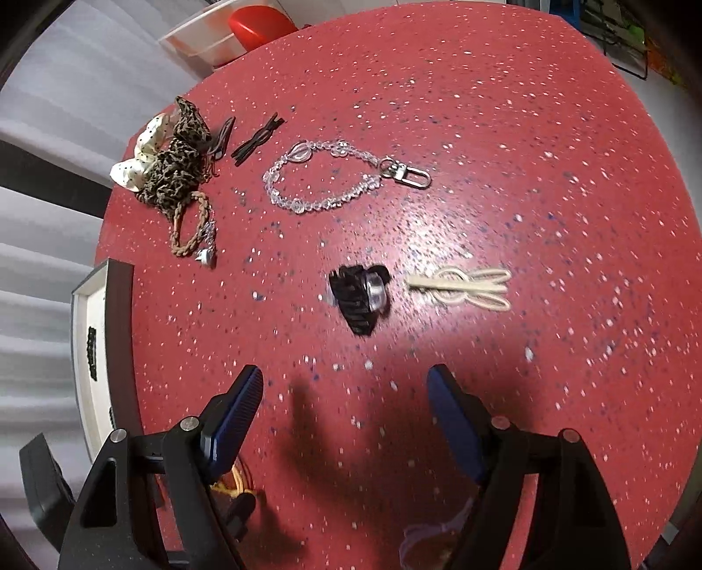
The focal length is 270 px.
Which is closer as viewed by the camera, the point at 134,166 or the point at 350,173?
the point at 350,173

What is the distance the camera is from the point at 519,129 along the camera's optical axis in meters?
0.124

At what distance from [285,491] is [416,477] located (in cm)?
9.0

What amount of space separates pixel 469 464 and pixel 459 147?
0.165 metres

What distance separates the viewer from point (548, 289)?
11.3cm

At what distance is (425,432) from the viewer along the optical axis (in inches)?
4.98

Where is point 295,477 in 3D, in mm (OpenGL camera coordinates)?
(-31, -116, -147)

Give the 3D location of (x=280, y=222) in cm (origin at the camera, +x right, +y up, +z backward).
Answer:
(-4.2, 5.2, -17.2)

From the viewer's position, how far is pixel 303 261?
16.2 centimetres

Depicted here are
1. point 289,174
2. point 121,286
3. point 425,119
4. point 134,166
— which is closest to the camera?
point 425,119

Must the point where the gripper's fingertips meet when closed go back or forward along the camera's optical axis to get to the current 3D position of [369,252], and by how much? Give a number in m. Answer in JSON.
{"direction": "forward", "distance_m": 0.020}

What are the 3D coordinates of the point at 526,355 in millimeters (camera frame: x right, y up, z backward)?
(94, -29, -114)

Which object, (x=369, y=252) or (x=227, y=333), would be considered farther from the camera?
(x=227, y=333)

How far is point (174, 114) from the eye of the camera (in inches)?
8.21

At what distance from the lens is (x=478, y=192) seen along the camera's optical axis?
0.131 metres

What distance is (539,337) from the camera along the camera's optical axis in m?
0.112

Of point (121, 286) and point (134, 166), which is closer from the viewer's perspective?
point (134, 166)

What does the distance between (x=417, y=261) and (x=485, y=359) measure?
63 millimetres

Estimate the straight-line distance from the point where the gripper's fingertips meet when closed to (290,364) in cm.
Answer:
4.3

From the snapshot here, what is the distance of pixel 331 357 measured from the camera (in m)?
0.149

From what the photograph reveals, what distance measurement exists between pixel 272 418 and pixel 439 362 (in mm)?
108

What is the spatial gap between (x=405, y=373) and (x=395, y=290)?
0.044 meters

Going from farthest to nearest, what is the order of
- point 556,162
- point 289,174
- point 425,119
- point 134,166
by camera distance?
point 134,166, point 289,174, point 425,119, point 556,162

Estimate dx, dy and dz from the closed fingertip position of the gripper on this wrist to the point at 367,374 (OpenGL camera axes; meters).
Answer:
(0.012, -0.004, -0.012)

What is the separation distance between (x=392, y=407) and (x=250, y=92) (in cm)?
32.0

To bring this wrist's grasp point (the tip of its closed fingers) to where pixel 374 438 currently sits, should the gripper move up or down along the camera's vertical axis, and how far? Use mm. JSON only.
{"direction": "down", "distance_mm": 41}

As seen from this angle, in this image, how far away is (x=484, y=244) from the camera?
0.128 metres
